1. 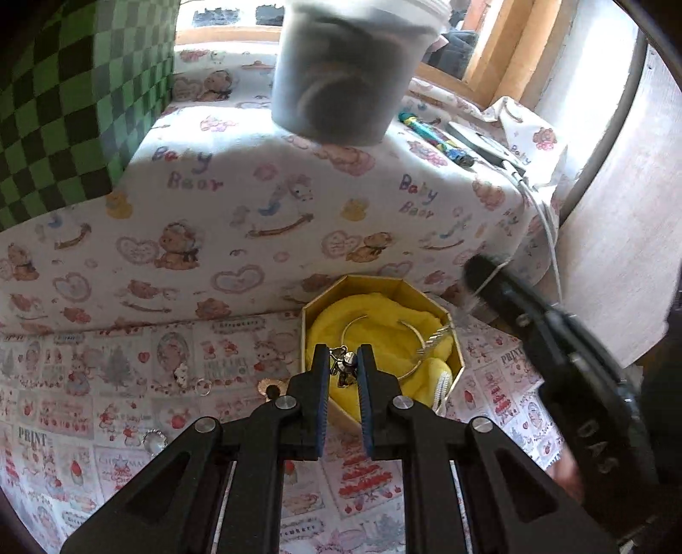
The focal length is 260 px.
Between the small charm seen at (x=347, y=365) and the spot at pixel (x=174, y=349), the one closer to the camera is the small charm seen at (x=347, y=365).
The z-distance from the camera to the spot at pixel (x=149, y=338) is 6.6 inches.
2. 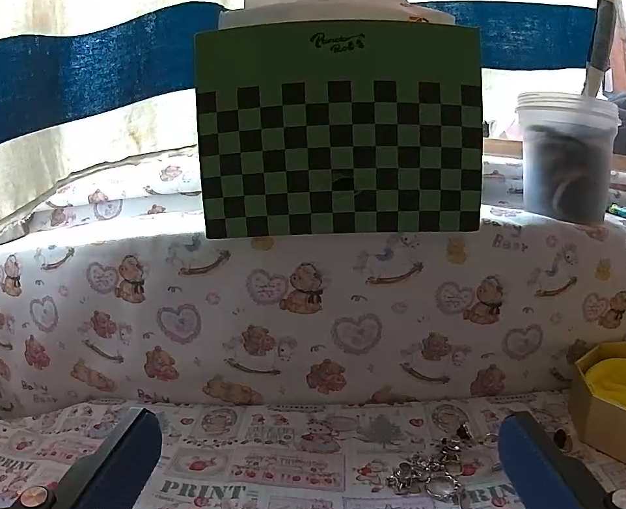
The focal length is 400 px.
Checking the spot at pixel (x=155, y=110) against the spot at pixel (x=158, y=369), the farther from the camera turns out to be the spot at pixel (x=158, y=369).
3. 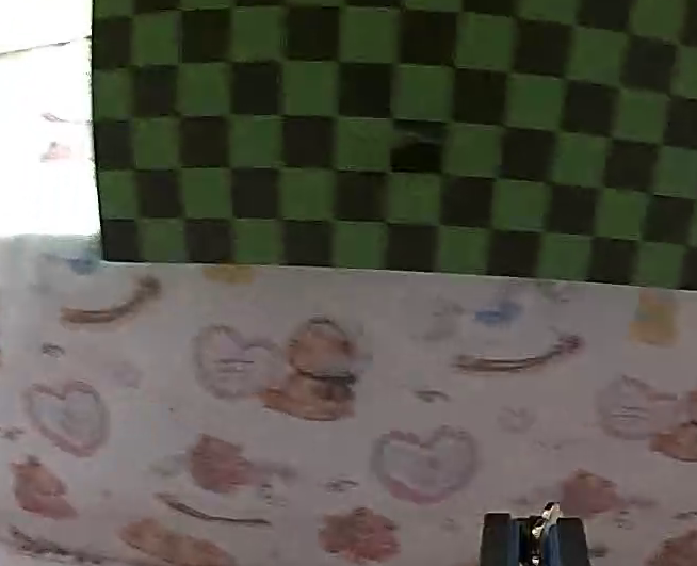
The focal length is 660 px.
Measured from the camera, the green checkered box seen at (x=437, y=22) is 5.6 inches away.
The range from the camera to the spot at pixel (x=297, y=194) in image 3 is 6.4 inches.
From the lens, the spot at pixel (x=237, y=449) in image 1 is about 2.6 inches away.
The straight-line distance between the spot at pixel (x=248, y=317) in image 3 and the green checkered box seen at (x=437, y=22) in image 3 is 4.1 inches.
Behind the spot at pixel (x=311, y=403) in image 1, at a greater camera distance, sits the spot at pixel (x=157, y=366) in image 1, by 3.0 inches.
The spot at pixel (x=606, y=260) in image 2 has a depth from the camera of 10.0 inches.
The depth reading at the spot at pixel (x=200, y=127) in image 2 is 8.9 inches.
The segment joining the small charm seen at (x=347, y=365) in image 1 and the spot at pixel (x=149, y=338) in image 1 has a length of 6.4 inches.
